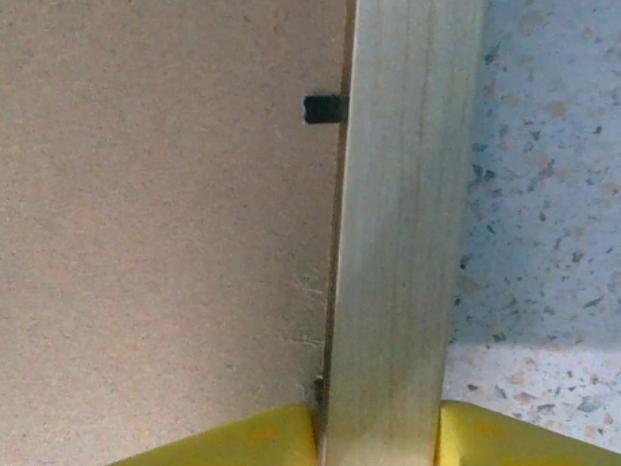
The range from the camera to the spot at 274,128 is 10.3 cm.
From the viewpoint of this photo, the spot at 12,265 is 11.8 cm away.
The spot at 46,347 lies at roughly 12.1 cm from the camera.
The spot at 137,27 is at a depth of 10.3 cm.
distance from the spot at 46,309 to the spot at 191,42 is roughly 6.5 cm
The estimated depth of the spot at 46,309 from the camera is 11.9 cm.
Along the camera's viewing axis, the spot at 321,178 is 10.4 cm out.
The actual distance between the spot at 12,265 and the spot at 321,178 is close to 6.9 cm.
